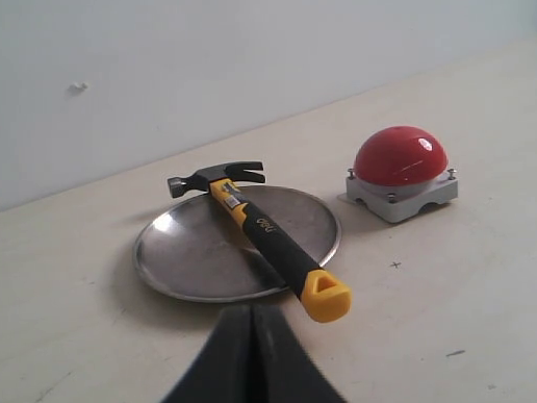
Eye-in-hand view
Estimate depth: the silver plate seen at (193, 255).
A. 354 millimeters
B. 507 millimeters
B
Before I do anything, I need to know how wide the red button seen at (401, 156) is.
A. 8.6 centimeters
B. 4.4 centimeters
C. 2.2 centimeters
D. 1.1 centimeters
A
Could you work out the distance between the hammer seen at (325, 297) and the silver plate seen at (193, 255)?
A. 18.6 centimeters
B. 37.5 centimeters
A
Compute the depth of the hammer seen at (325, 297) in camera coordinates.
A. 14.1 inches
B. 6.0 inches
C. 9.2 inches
A
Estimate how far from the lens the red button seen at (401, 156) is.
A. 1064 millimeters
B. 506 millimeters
B
